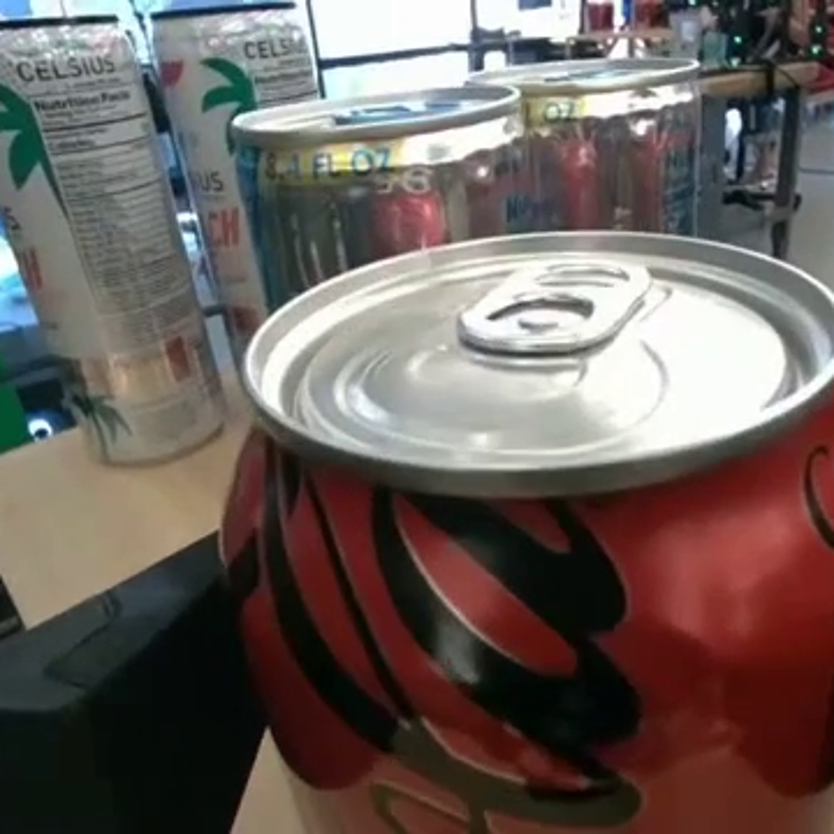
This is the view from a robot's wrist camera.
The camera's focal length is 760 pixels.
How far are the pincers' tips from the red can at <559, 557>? 5.1 cm
